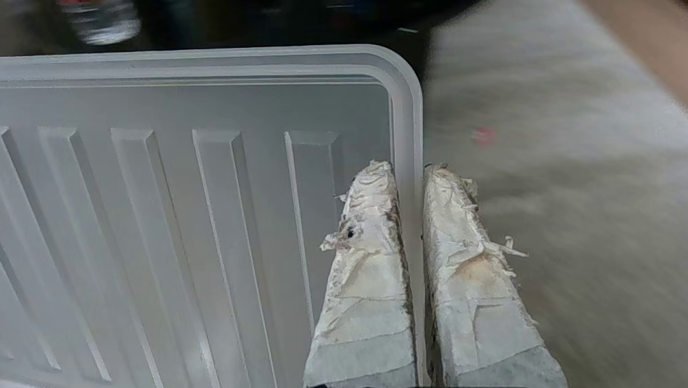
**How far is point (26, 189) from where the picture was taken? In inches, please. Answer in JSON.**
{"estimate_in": 9.0}

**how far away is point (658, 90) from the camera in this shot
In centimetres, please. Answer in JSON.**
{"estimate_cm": 110.8}

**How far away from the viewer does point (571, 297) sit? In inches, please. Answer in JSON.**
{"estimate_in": 30.0}

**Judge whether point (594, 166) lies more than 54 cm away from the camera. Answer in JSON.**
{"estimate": true}

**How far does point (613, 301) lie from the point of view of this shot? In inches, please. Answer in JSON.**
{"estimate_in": 29.5}

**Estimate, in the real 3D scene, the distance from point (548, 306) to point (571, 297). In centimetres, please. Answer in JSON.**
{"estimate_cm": 4.7}

